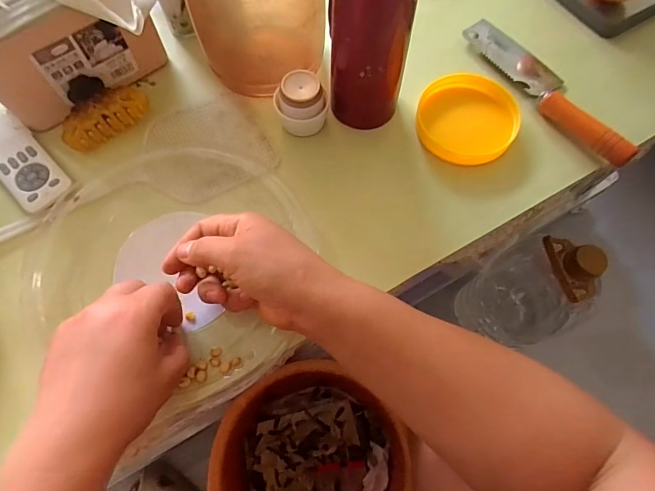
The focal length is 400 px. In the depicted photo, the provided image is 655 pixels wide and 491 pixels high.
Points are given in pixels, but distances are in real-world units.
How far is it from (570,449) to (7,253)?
45.2 centimetres

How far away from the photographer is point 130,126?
40.6cm

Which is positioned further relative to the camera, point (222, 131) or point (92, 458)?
point (222, 131)

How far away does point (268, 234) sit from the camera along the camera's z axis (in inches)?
10.59

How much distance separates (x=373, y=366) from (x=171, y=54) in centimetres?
40.3

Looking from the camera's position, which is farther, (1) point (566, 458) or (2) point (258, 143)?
(2) point (258, 143)

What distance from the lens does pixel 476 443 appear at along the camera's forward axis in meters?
0.251

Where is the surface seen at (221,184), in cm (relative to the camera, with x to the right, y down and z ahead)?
(-10.0, -5.8, 37.8)

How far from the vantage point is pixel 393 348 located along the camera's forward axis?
0.254 meters

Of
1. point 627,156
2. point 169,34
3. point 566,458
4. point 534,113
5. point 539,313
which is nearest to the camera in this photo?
point 566,458

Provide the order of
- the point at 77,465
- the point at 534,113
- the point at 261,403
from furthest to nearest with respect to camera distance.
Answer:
the point at 261,403 → the point at 534,113 → the point at 77,465

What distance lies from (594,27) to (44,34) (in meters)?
0.564

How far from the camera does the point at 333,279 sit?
0.260m

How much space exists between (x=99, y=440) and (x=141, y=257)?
6.61 inches

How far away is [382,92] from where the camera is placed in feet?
1.204

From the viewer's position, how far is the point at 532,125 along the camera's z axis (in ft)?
1.303

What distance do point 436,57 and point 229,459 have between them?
55.5cm

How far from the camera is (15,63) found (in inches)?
13.55

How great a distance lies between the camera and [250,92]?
0.423m

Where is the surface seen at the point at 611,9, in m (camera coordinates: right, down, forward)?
(0.310, -0.258, 0.437)

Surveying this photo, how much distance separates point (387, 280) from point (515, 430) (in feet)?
0.480

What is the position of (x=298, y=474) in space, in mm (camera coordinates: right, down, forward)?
(-41, 316, 552)

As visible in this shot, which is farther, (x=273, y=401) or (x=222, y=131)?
(x=273, y=401)
